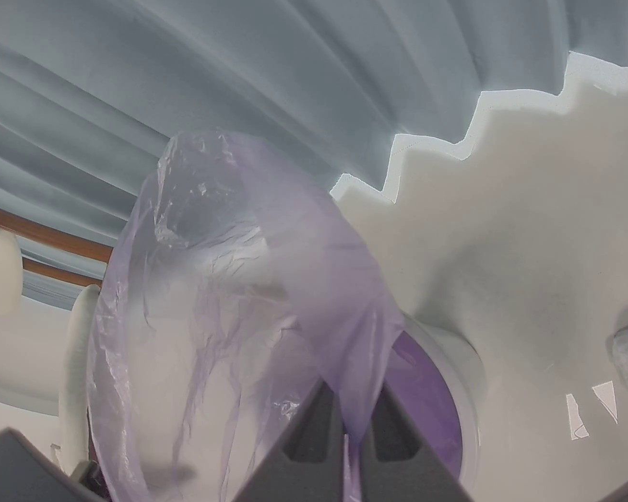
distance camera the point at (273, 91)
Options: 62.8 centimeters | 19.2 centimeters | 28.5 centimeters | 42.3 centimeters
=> 28.5 centimeters
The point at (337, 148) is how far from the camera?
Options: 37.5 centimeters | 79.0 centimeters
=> 37.5 centimeters
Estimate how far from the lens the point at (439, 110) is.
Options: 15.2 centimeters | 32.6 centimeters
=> 32.6 centimeters
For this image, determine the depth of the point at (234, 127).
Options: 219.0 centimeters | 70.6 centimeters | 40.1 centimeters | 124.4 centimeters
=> 40.1 centimeters
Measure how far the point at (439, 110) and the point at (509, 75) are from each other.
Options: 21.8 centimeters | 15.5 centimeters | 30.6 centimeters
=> 15.5 centimeters
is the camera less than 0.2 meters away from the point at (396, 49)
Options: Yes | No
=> No
